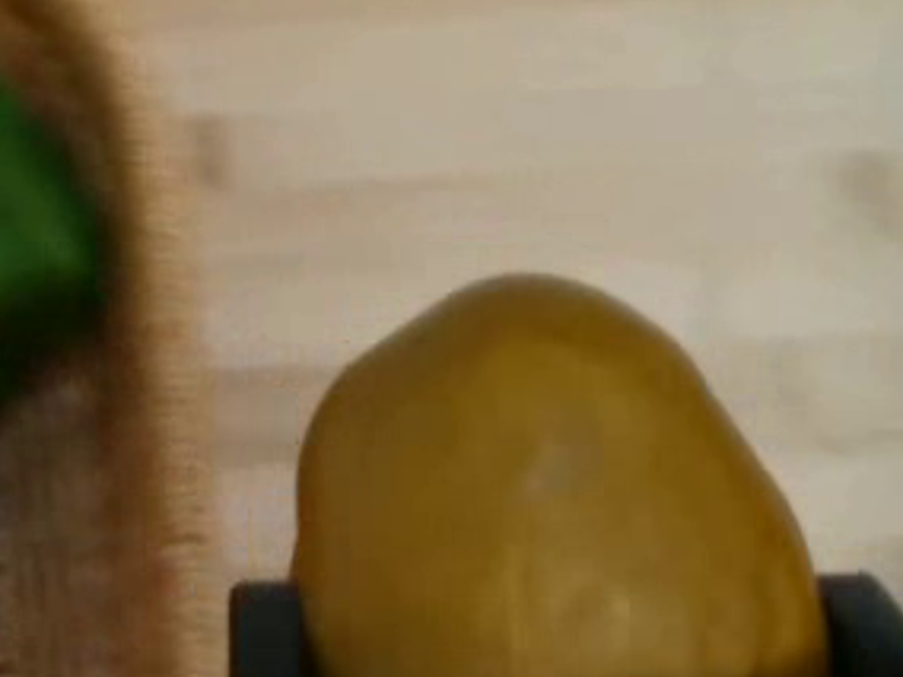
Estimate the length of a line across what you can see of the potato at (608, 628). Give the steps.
True span ≈ 4.4 cm
Endpoints: (315, 651), (822, 612)
Span in the image = √((822 − 315)² + (651 − 612)²) = 508 px
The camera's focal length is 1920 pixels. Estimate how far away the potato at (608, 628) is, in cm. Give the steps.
Depth = focal length × true span / span in the image = 1920 × 4.4 / 508 = 16.6 cm
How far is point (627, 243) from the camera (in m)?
0.439
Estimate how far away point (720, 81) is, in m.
0.456
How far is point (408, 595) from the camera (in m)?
0.165
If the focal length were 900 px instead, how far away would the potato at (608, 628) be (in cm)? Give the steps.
Depth = focal length × true span / span in the image = 900 × 4.4 / 508 = 7.8 cm
